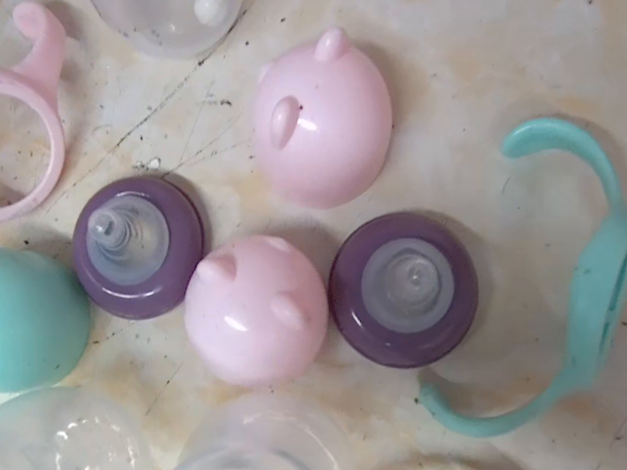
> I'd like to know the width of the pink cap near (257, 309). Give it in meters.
0.062
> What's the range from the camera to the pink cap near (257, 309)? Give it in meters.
0.221
